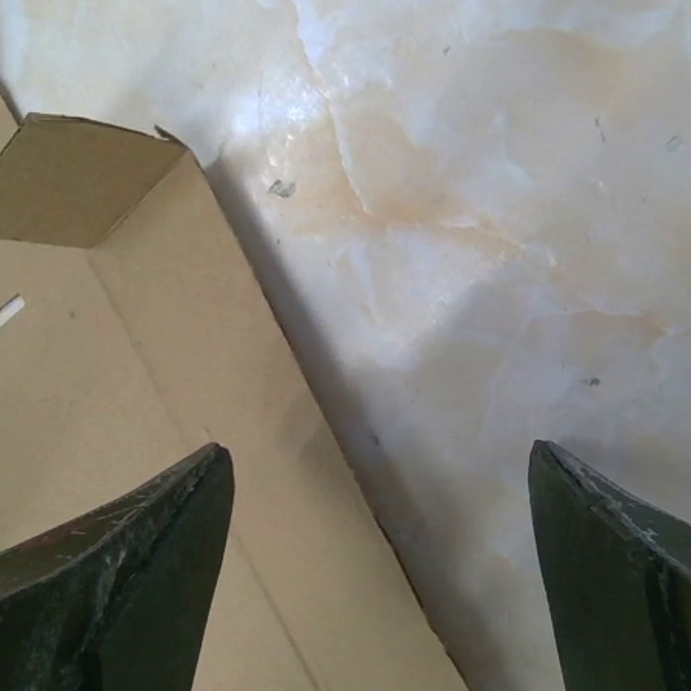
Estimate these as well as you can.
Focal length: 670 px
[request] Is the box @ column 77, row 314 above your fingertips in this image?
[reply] yep
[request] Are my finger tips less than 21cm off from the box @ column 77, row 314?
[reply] yep
